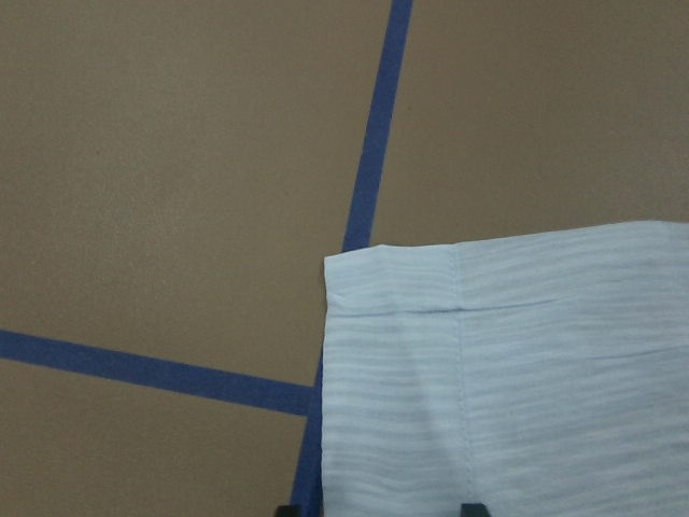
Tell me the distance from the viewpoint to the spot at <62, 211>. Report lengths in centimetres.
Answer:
Looks like 20.3 cm.
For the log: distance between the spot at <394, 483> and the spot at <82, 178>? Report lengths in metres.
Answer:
It comes to 0.171 m.
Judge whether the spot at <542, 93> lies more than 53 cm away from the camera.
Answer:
nope
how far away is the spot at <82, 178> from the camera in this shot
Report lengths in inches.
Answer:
I'd estimate 8.2 in.
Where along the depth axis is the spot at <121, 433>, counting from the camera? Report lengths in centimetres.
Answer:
About 16.9 cm.
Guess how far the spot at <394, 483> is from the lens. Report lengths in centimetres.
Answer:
Estimated at 15.5 cm.
